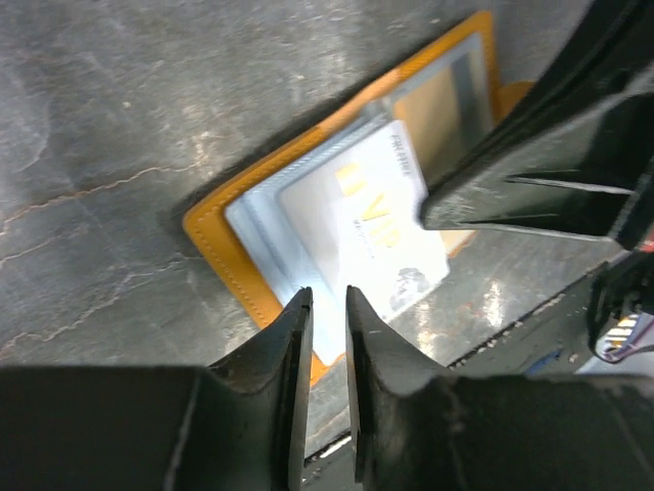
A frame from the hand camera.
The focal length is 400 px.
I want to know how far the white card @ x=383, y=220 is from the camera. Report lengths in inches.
Around 6.5 in.

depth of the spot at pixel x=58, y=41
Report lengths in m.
Around 0.101 m.

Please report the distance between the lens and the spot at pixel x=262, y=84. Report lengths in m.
Around 0.134 m.

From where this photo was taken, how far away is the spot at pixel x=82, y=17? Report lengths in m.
Around 0.102 m.

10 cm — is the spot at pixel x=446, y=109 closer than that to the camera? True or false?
False.

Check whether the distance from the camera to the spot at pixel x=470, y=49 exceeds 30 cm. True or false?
False.

